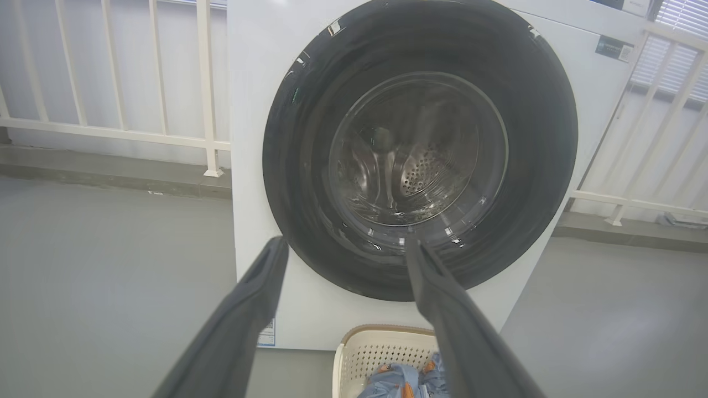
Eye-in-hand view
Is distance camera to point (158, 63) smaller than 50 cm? Nope
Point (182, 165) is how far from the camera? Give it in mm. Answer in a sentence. The estimated depth of point (182, 165) from the camera is 1233 mm.
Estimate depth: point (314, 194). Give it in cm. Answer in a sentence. Measured from the camera, point (314, 194) is 42.4 cm away.
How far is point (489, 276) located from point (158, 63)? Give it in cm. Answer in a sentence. The 3D distance between point (489, 276) and point (158, 63) comes to 122.7 cm.
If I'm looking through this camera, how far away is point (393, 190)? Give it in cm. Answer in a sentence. Looking through the camera, point (393, 190) is about 48.5 cm away.
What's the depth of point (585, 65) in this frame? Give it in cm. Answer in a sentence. Seen from the camera, point (585, 65) lies at a depth of 37.8 cm.
